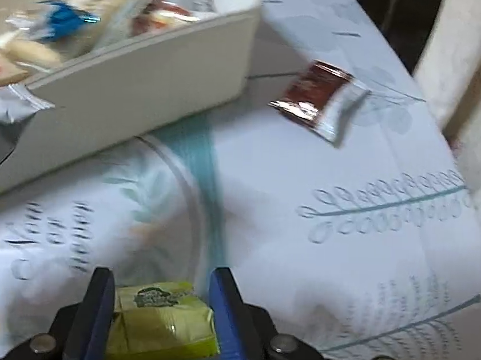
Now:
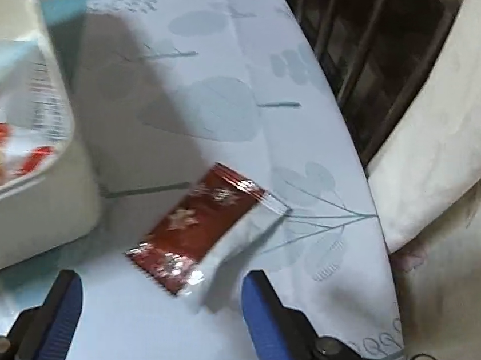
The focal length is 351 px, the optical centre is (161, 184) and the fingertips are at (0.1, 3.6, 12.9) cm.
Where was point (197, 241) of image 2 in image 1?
[320, 97]
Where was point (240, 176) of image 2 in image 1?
[333, 67]
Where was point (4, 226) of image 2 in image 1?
[200, 60]
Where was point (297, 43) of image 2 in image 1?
[349, 0]
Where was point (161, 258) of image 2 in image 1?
[297, 106]
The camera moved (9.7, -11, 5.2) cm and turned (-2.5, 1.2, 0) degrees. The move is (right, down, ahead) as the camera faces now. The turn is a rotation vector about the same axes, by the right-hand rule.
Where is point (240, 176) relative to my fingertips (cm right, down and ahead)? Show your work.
Same point in image 1: (333, 67)
Lens distortion: too large to triangulate
Estimated depth ~ 21.5 cm
Right of the camera = (x - centre x) * depth / focal length = (240 - 161) * 21.5 / 351 = 4.8 cm
Down from the camera = (y - centre y) * depth / focal length = (176 - 184) * 21.5 / 351 = -0.5 cm
Offset = (right, down, depth) - fingertips = (4.8, -0.5, 21.5) - (0.1, 3.6, 12.9) = (4.7, -4.1, 8.6) cm
Between the fingers? no
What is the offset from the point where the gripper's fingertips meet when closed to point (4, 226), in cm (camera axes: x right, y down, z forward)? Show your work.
Same point in image 1: (200, 60)
Lens distortion: too large to triangulate
Estimated depth ~ 15.6 cm
Right of the camera ~ -7.5 cm
Down from the camera ~ 2.0 cm
Offset = (right, down, depth) - fingertips = (-7.5, 2.0, 15.6) - (0.1, 3.6, 12.9) = (-7.6, -1.6, 2.7) cm
Between the fingers? no
